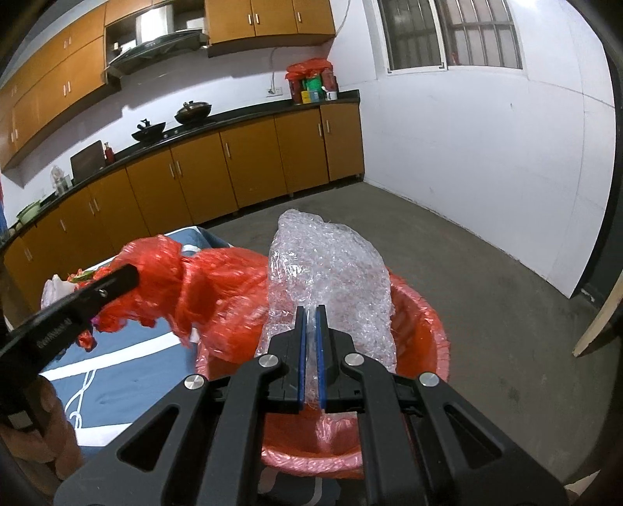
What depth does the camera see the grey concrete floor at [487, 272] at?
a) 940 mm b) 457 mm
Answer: a
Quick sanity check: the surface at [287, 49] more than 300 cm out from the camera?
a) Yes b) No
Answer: b
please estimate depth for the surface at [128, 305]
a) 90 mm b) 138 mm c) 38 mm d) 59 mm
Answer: b
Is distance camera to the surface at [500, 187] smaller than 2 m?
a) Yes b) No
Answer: a
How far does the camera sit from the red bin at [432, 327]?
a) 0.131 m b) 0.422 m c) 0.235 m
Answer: c
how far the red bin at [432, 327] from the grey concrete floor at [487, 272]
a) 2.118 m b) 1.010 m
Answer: b
